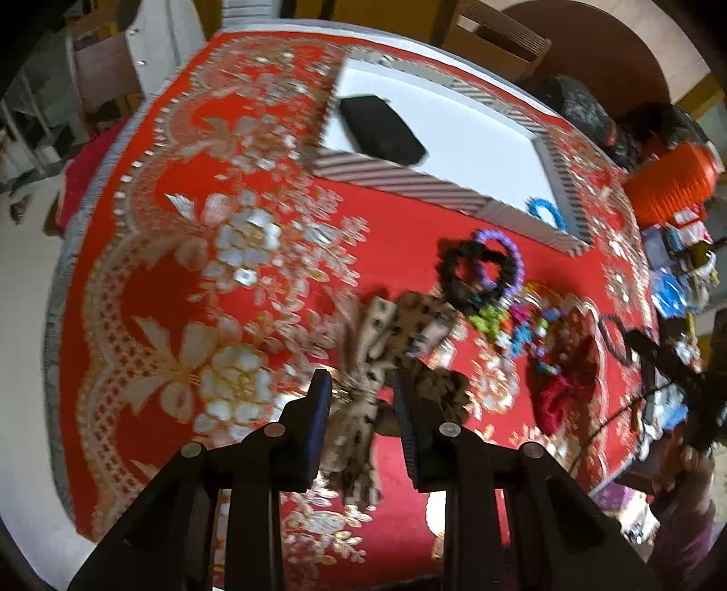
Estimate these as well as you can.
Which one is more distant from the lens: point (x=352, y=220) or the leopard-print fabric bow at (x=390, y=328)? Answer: The farther one is point (x=352, y=220).
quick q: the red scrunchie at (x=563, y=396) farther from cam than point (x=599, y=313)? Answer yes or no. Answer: No
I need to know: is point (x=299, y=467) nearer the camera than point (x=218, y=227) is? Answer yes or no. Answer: Yes
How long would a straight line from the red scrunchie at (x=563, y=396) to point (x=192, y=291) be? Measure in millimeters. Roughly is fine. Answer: It's about 327 mm.
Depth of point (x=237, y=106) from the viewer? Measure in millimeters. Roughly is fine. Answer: I'd say 218 mm.
